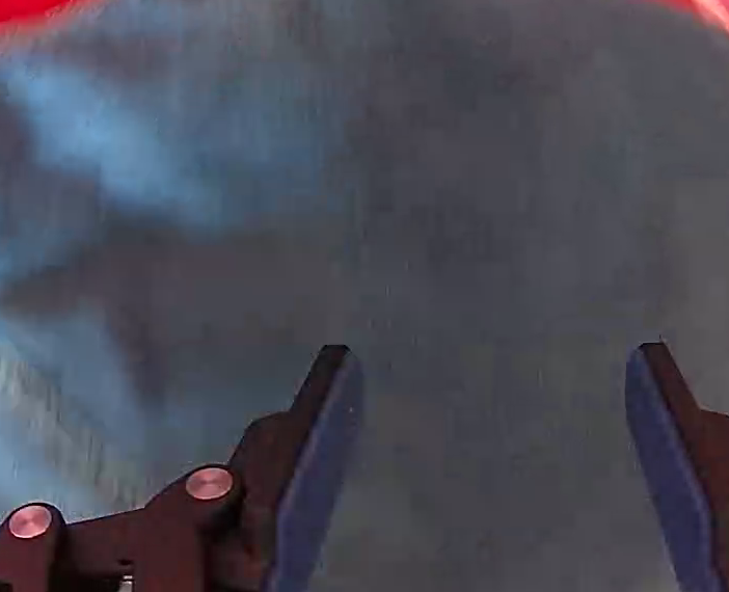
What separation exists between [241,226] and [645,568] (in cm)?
16.2

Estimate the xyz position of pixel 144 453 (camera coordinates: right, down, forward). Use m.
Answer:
(-0.050, 0.036, 0.136)

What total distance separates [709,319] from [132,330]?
162 millimetres

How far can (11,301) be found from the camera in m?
0.126

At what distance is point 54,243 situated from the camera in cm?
12.9

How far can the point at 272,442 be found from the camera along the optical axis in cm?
9.4

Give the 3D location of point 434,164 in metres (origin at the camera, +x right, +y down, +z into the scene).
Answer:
(0.016, -0.031, 0.149)

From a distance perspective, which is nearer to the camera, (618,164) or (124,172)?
(124,172)

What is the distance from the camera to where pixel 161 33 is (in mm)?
127

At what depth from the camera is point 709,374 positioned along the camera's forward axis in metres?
0.179

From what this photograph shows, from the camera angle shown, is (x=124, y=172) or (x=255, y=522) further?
(x=124, y=172)

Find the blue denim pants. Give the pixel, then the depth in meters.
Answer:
(424, 180), 0.149 meters

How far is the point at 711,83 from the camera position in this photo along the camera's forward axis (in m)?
0.169

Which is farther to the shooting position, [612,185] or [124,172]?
[612,185]

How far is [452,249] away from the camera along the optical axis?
15.4 centimetres

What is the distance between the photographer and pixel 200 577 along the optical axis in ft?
0.226

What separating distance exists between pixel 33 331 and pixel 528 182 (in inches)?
4.88

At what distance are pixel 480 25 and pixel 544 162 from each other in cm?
3.9
